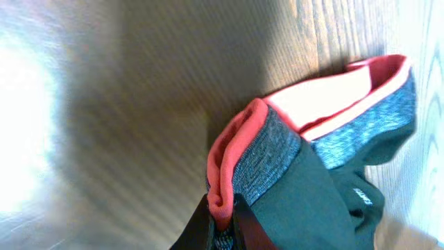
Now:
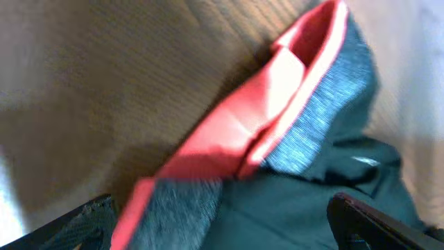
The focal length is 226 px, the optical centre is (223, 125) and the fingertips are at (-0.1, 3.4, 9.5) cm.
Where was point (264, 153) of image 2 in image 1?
[316, 135]
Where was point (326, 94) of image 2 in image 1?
[380, 112]
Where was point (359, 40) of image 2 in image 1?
[413, 90]
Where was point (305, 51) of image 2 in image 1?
[374, 77]
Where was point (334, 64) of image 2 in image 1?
[394, 93]
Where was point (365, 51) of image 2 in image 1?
[413, 99]
